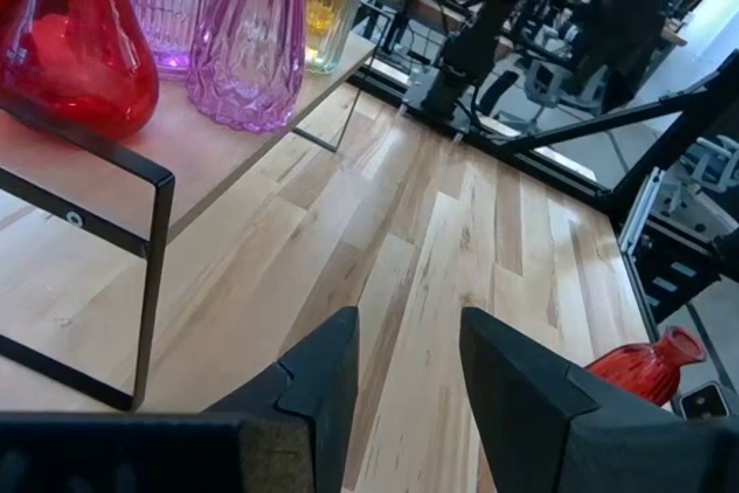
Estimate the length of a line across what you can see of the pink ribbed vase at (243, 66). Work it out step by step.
Actual size ~ 6.7 cm
Edge pixels: (190, 66), (303, 66)
Size in the image = 303 - 190 = 113 px
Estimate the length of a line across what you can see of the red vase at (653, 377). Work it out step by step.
Actual size ~ 5.6 cm
Edge pixels: (637, 344), (666, 402)
Size in the image = sqrt((666 - 637)**2 + (402 - 344)**2) = 65 px
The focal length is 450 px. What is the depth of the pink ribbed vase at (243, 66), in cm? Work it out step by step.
Depth = focal length * actual size / size in the image = 450 * 6.7 / 113 = 26.7 cm
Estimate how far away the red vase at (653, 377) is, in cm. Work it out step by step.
Depth = focal length * actual size / size in the image = 450 * 5.6 / 65 = 38.8 cm
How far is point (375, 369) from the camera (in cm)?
36.6
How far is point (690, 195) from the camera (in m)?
3.40
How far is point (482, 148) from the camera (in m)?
0.78
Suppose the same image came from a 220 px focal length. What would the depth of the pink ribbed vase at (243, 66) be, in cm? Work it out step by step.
Depth = focal length * actual size / size in the image = 220 * 6.7 / 113 = 13.0 cm
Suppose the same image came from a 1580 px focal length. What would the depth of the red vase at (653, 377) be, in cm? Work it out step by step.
Depth = focal length * actual size / size in the image = 1580 * 5.6 / 65 = 136.1 cm
